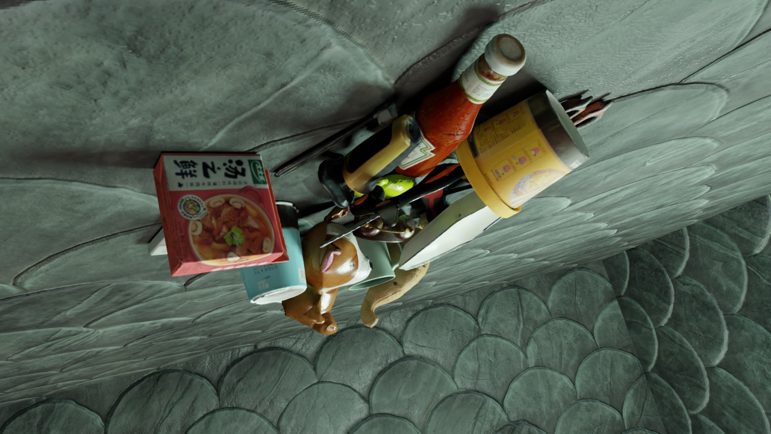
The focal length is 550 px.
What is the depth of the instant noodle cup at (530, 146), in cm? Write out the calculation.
Endpoints: (472, 186), (572, 122)
Real size ≈ 13.7 cm
Apparent size = √((572 - 472)² + (186 - 122)²) = 119 px
Depth = focal length · real size / apparent size = 550 · 13.7 / 119 = 63.3 cm
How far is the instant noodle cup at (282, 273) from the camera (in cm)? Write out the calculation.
Endpoints: (278, 201), (289, 299)
Real size ≈ 13.6 cm
Apparent size = √((289 - 278)² + (299 - 201)²) = 99 px
Depth = focal length · real size / apparent size = 550 · 13.6 / 99 = 75.6 cm
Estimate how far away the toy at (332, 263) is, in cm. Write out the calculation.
Endpoints: (348, 208), (292, 319)
Real size ≈ 18.7 cm
Apparent size = √((348 - 292)² + (319 - 208)²) = 124 px
Depth = focal length · real size / apparent size = 550 · 18.7 / 124 = 82.9 cm
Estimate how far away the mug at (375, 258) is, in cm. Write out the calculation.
Endpoints: (357, 237), (357, 290)
Real size ≈ 9.3 cm
Apparent size = 290 - 237 = 53 px
Depth = focal length · real size / apparent size = 550 · 9.3 / 53 = 96.5 cm
